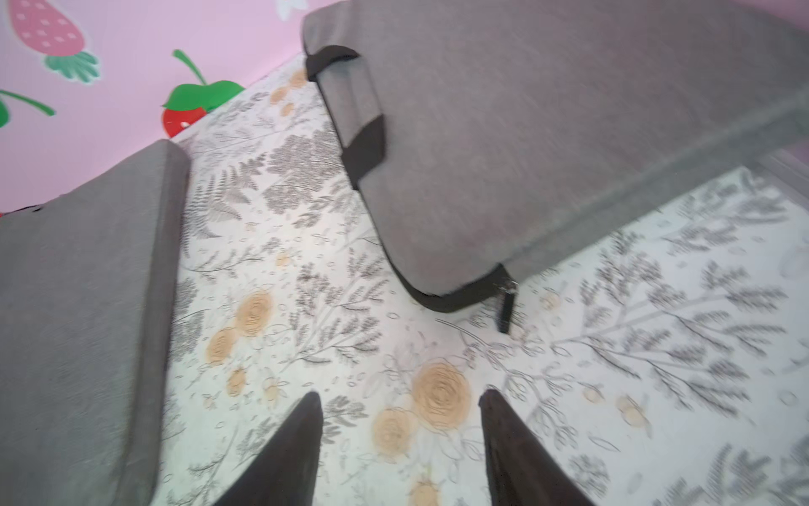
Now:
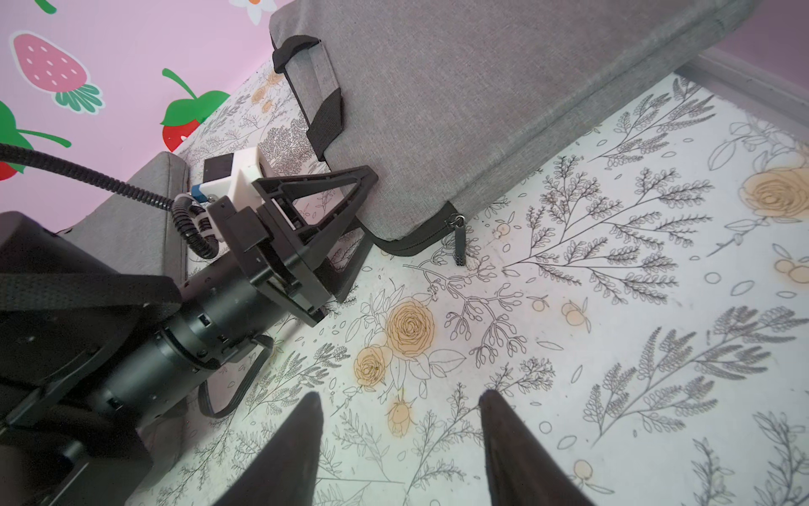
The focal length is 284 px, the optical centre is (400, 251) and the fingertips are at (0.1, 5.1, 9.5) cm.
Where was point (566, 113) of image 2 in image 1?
[636, 190]
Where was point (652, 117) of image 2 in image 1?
[718, 207]
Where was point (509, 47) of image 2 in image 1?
[576, 107]
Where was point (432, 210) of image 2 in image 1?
[482, 271]
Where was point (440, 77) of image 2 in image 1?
[498, 124]
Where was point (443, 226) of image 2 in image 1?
[489, 287]
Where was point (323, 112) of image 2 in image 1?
[363, 137]
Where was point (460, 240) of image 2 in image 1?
[507, 306]
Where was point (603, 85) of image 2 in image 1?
[678, 168]
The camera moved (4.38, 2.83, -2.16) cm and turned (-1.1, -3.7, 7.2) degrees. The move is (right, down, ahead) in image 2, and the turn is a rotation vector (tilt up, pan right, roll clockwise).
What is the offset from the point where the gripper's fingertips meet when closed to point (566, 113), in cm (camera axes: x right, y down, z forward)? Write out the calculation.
Same point in image 1: (636, 190)
Lens distortion: small
With the camera's turn undone = (636, 190) rotated by (1.1, 3.7, -7.2) degrees = (659, 148)
Shift in x = 659 - 566 = 93 px
Pixels from centre = 659 - 400 = 259 px
Depth = (focal length * move right - pixels from centre * move ahead) / shift = (284 * 4.38 - 259 * (-2.16)) / 93 = (1243.92 - (-559.44)) / 93 = 1803.36 / 93 = 19.4 cm
Right of the camera ≈ 11.3 cm
Down from the camera ≈ -8.8 cm
Offset = (right, down, depth) - fingertips = (11.3, -8.8, 19.4) - (0.1, 5.1, 9.5) = (11.2, -13.9, 9.9) cm
Would closing now pinch that exact spot? no
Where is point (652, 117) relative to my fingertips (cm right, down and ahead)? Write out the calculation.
Same point in image 1: (718, 207)
Lens distortion: small
With the camera's turn undone = (718, 207) rotated by (1.1, 3.7, -7.2) degrees = (755, 154)
Shift in x = 755 - 652 = 103 px
Pixels from centre = 755 - 400 = 355 px
Depth = (focal length * move right - pixels from centre * move ahead) / shift = (284 * 4.38 - 355 * (-2.16)) / 103 = (1243.92 - (-766.8)) / 103 = 2010.72 / 103 = 19.5 cm
Right of the camera ≈ 17.4 cm
Down from the camera ≈ -8.6 cm
Offset = (right, down, depth) - fingertips = (17.4, -8.6, 19.5) - (0.1, 5.1, 9.5) = (17.3, -13.7, 10.0) cm
Would closing now pinch that exact spot? no
